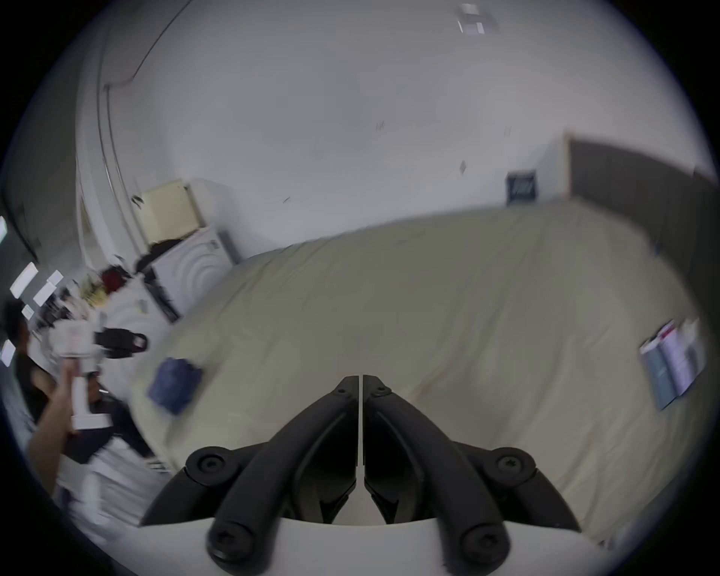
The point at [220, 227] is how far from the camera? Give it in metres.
1.360 m
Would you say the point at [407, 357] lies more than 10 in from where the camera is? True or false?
true
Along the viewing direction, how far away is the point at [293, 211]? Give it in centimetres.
118.2 cm
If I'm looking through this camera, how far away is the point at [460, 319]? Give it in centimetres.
40.9 cm
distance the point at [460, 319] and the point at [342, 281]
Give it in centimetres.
38.2 cm
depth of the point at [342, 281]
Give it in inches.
26.4 in
